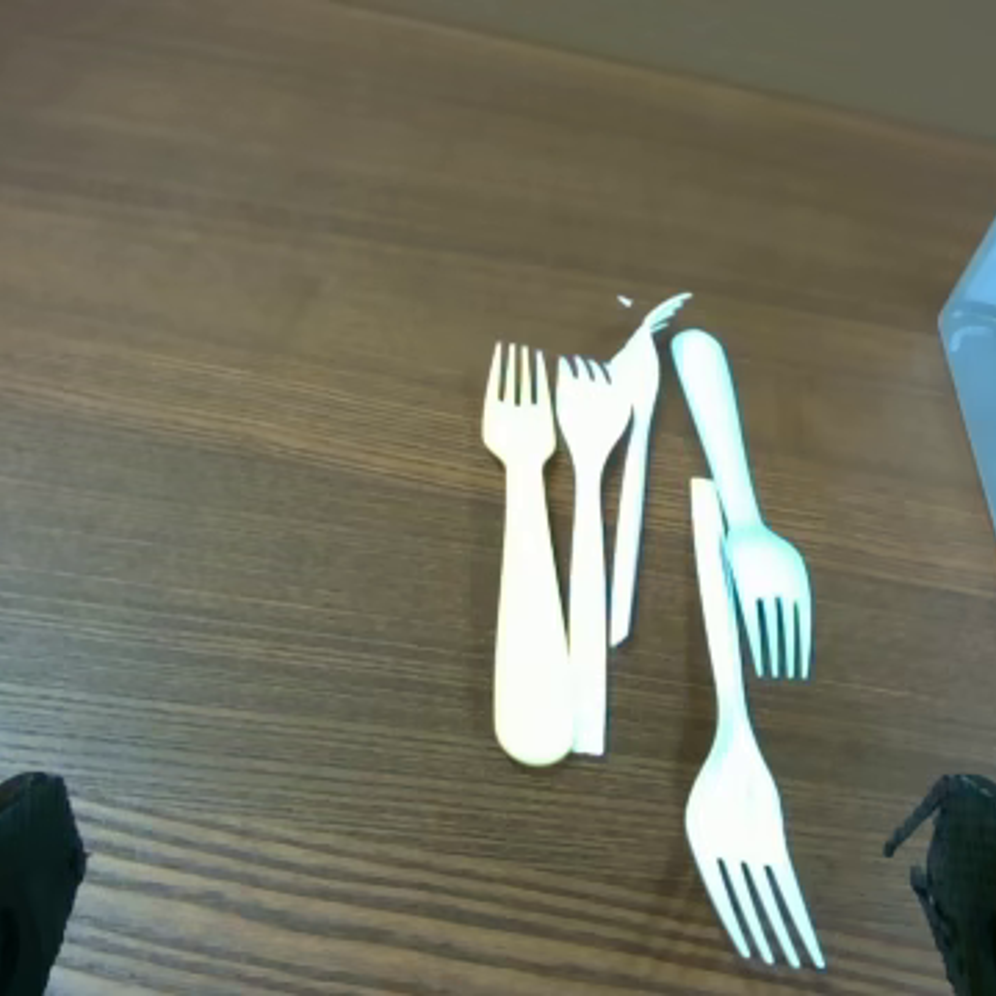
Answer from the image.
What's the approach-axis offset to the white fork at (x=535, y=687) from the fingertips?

0.129 metres.

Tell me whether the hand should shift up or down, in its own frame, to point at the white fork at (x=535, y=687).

Down.

